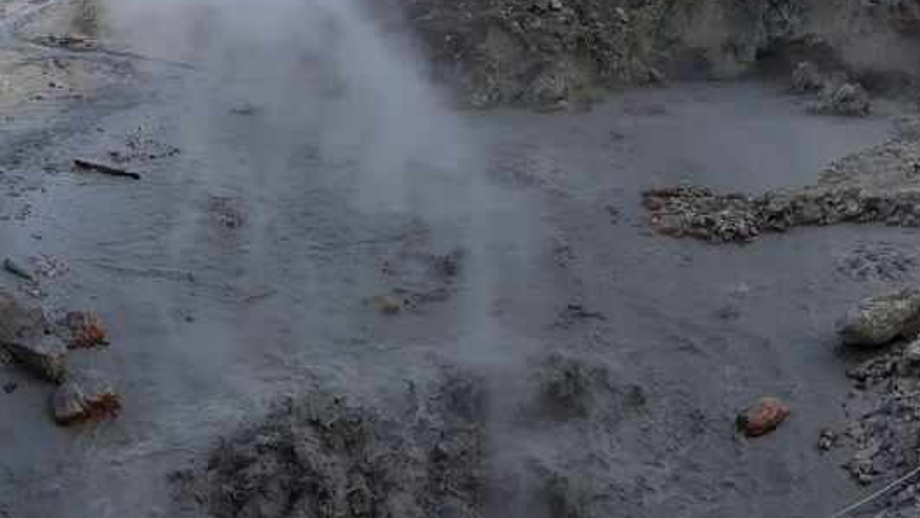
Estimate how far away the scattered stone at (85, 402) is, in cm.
623.4
